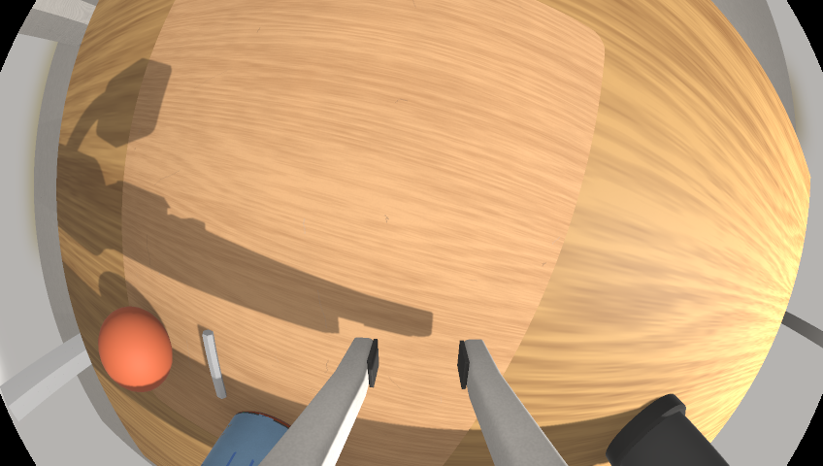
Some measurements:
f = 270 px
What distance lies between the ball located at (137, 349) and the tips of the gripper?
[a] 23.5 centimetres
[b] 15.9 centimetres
b
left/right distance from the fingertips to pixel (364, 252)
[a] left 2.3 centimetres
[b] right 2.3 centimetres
a
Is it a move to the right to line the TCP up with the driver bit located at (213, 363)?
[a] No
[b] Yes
a
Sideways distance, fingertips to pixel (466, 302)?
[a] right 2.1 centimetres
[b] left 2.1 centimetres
a
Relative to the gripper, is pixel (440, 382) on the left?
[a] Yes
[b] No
b
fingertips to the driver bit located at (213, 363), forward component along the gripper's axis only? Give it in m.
0.009 metres
